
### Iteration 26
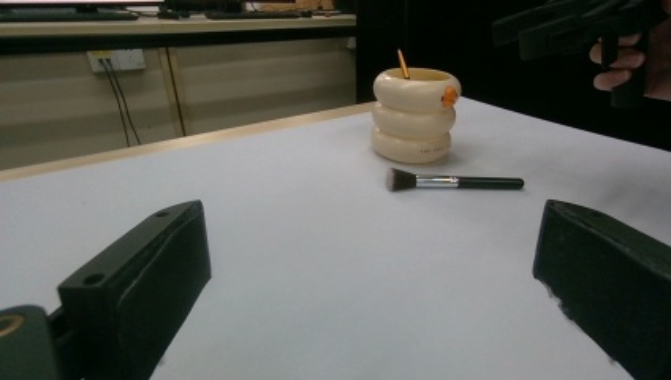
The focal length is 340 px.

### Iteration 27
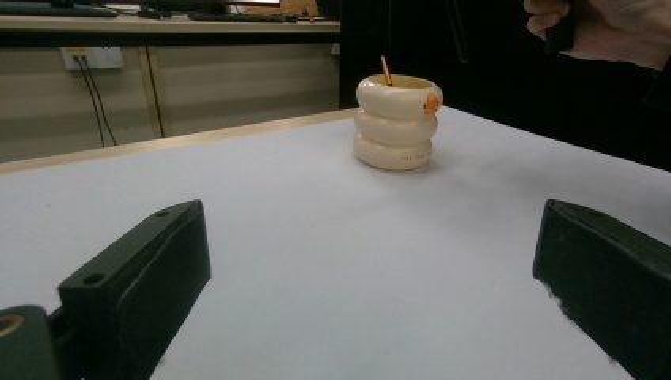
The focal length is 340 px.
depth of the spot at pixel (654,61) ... 30.9cm.
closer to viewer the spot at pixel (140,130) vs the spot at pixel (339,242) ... The spot at pixel (339,242).
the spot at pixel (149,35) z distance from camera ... 98.0cm.
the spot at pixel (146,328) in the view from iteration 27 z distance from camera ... 6.5cm.
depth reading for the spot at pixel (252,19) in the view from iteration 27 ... 166.5cm.
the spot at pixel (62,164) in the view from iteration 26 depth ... 45.6cm.
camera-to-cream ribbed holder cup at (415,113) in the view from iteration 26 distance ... 38.5cm.
